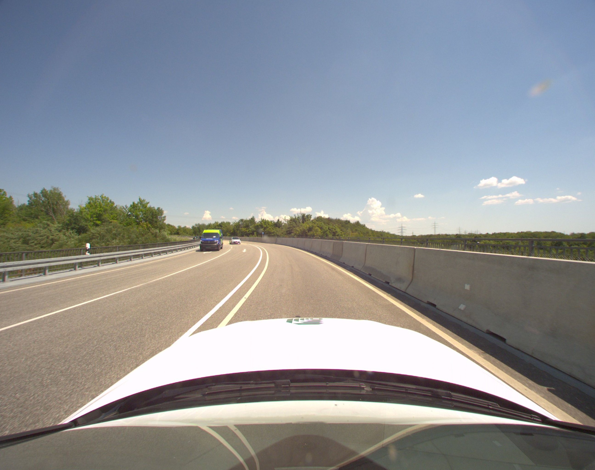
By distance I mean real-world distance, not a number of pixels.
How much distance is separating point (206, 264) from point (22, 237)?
60512mm

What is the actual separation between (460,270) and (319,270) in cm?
618

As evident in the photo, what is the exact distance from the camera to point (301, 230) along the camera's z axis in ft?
145

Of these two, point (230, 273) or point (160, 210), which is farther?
point (160, 210)

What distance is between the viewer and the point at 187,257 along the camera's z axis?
18.0m

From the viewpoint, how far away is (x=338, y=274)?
8591 mm

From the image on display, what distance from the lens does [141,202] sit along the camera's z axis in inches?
2208

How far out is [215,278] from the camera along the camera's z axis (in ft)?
26.8

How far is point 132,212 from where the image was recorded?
2161 inches

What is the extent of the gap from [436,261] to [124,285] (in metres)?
9.18

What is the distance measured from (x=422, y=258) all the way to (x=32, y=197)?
9312 cm

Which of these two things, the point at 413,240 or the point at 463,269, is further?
the point at 413,240

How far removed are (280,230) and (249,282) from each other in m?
53.7

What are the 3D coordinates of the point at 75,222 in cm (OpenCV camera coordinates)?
(-4807, -243, 4725)

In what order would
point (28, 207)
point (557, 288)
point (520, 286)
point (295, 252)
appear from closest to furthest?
point (557, 288), point (520, 286), point (295, 252), point (28, 207)

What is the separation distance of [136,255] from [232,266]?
893 centimetres

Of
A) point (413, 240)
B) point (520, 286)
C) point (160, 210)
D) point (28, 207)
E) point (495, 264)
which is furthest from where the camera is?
point (28, 207)

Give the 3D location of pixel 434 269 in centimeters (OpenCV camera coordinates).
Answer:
(282, 75, 472)

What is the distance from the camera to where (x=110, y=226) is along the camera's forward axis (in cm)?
4573

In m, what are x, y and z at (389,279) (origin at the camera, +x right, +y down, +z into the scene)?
(2.56, 1.32, 6.50)

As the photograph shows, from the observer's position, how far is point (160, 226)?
4937cm

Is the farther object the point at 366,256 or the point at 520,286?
the point at 366,256

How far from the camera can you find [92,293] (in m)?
6.35
